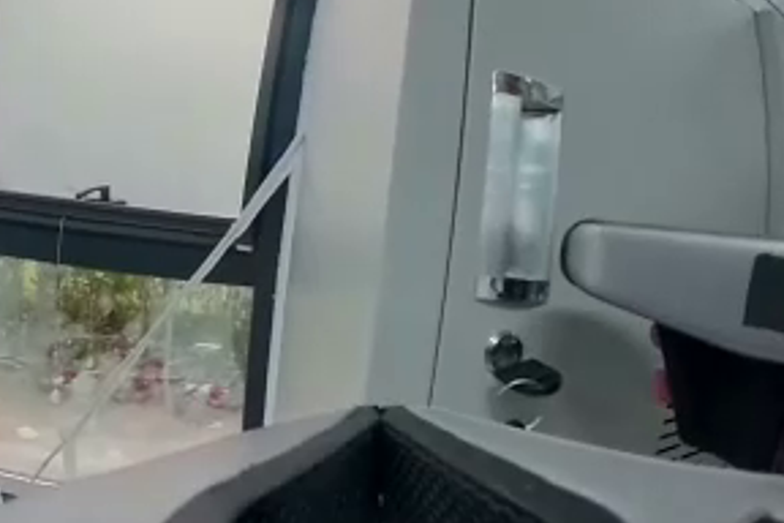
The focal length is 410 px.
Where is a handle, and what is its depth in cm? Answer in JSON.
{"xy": [521, 186], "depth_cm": 18.3}
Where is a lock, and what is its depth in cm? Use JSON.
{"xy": [521, 377], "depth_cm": 16.4}
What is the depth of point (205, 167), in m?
0.939
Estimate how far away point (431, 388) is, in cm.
16.9
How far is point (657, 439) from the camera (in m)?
0.211
